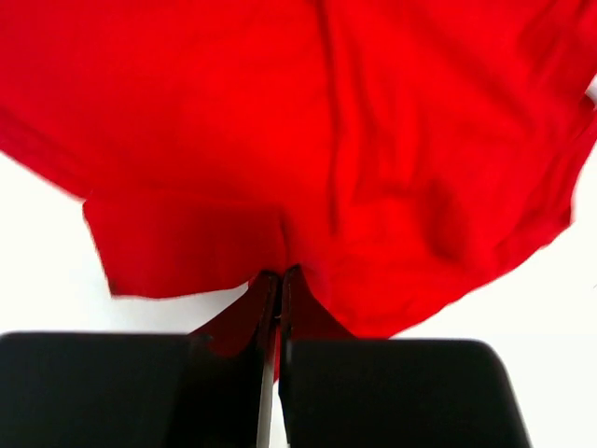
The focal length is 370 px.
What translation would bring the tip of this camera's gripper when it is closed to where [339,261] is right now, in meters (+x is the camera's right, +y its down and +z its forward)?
(0.034, 0.006, 0.105)

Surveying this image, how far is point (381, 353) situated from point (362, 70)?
8.64 inches

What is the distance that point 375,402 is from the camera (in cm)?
3.0

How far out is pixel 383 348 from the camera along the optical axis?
33mm

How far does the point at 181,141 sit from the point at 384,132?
12.7 cm

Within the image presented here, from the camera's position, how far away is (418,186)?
0.809 feet

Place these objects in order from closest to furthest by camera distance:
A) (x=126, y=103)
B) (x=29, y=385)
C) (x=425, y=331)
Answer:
(x=29, y=385) < (x=126, y=103) < (x=425, y=331)

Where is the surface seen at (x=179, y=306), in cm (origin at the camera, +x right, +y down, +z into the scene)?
(-8.4, 5.4, 25.6)

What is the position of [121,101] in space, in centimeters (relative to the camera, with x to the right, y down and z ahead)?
(-10.3, -7.5, 21.1)

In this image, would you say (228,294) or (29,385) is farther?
(228,294)

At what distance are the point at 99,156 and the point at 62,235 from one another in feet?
0.193

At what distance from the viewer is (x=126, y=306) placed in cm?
25.1

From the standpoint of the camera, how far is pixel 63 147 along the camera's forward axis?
0.696ft

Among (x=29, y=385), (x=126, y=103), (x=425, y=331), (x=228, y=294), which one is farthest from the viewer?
(x=425, y=331)

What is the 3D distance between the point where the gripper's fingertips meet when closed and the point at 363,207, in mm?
112

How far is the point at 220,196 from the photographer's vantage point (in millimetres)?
236

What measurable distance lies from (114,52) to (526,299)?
33.8 centimetres

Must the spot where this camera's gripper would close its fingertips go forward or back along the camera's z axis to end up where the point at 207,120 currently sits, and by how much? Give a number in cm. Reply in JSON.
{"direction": "forward", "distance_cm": 7.1}

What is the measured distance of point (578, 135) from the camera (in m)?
0.251

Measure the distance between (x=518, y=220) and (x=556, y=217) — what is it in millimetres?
33

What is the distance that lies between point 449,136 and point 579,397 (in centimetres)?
27.9

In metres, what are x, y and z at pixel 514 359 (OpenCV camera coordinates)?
(0.183, 0.110, 0.307)

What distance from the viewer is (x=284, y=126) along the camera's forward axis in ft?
0.748

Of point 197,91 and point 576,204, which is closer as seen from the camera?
point 197,91

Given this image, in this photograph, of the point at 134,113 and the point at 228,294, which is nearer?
the point at 134,113

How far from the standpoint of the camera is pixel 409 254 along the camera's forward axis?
262 mm

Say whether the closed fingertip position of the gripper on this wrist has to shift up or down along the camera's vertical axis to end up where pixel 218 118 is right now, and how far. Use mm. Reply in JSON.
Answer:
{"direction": "up", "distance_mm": 84}
